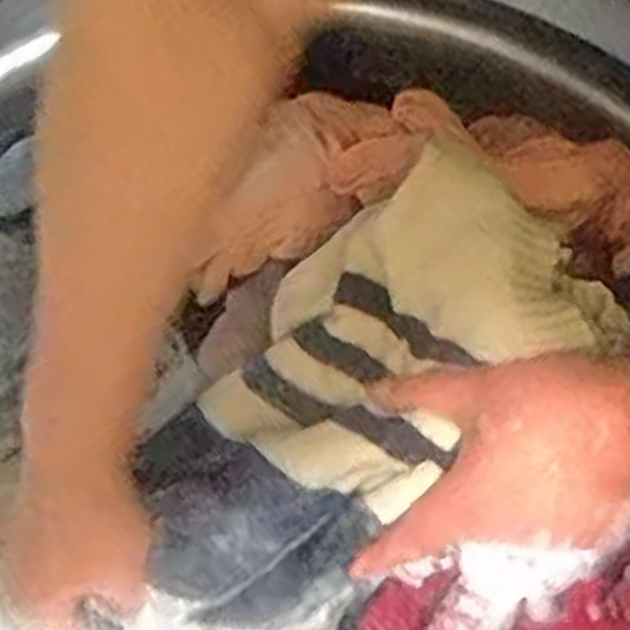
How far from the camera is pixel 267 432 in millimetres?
497

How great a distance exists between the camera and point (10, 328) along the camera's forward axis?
0.537 metres

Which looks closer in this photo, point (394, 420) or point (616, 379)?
point (616, 379)

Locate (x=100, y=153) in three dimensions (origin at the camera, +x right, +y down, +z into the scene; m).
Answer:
(-0.081, -0.061, 0.379)

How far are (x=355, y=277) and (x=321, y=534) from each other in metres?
0.127

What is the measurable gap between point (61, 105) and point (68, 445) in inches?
5.97

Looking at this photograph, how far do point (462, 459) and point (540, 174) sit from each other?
156mm

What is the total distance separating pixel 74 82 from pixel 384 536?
0.259 m

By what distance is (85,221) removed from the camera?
0.395m

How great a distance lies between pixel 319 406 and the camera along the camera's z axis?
50.3 centimetres

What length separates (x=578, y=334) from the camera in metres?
0.470

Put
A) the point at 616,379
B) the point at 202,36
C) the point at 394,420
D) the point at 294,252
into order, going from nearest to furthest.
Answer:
1. the point at 202,36
2. the point at 616,379
3. the point at 394,420
4. the point at 294,252

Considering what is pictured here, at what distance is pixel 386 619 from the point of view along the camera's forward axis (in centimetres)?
48.5

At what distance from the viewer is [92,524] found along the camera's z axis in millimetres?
457

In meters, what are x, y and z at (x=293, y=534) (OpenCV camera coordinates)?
(-0.011, 0.107, 0.502)

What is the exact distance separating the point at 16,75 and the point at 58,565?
27.8 centimetres

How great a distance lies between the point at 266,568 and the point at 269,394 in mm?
89

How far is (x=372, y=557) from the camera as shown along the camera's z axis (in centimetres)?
49.7

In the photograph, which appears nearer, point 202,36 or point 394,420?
point 202,36

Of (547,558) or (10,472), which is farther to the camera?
(10,472)

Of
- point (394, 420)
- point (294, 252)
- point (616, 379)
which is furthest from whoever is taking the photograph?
point (294, 252)

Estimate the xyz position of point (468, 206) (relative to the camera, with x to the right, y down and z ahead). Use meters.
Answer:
(0.071, -0.050, 0.468)

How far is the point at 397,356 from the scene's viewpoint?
50.7 centimetres
